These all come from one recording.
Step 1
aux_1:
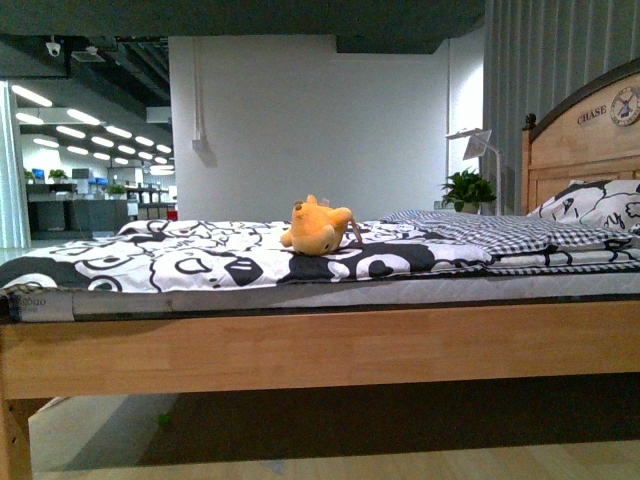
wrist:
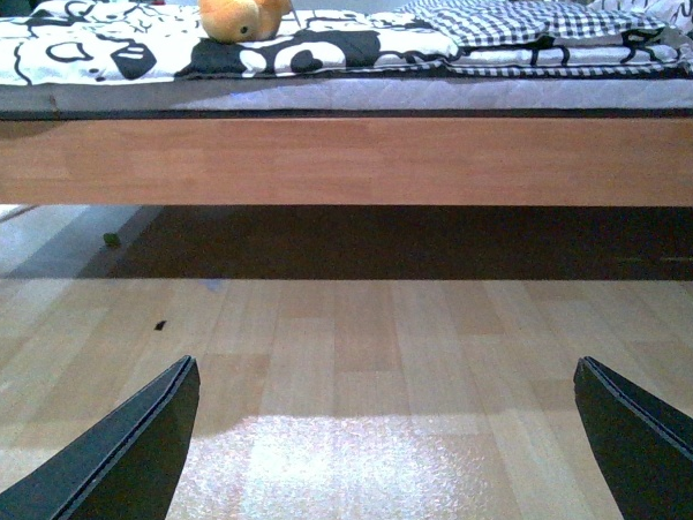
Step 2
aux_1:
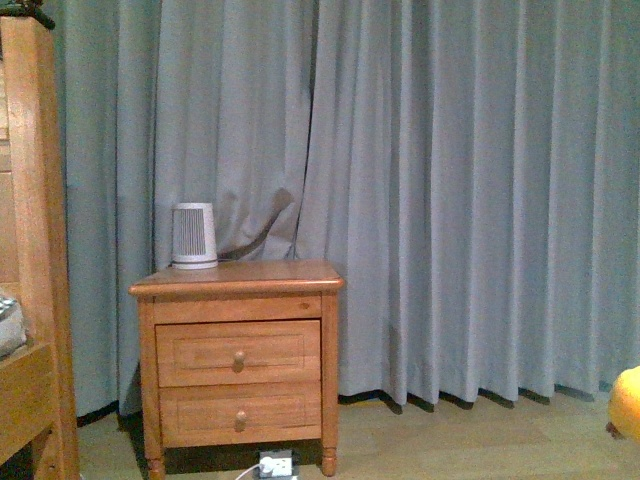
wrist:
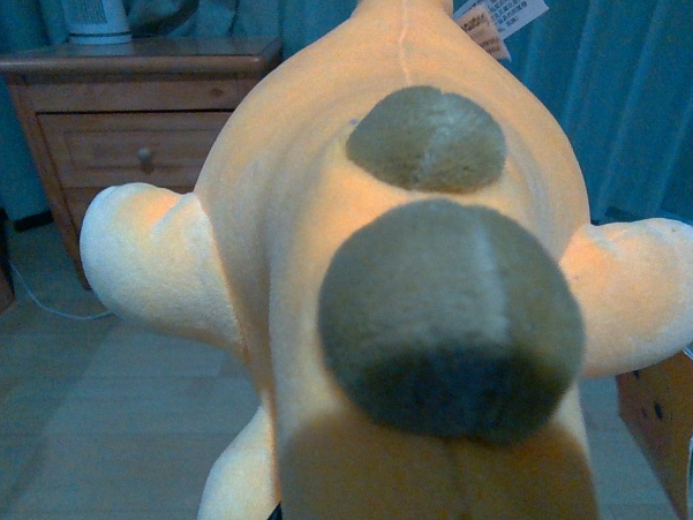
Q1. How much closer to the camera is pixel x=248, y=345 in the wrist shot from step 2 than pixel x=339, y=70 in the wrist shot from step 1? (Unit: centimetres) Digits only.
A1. 71.6

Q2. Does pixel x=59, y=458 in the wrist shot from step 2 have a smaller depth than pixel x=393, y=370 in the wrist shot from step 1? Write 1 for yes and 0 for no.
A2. 1

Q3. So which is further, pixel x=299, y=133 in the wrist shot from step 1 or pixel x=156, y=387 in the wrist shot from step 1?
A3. pixel x=299, y=133 in the wrist shot from step 1

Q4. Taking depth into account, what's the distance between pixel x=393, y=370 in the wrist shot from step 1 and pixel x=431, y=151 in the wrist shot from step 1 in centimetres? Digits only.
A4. 41.6

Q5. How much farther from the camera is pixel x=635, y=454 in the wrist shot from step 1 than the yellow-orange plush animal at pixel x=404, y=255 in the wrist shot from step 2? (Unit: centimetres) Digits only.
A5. 3.0

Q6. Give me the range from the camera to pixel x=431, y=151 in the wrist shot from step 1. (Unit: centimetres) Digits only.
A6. 85.1

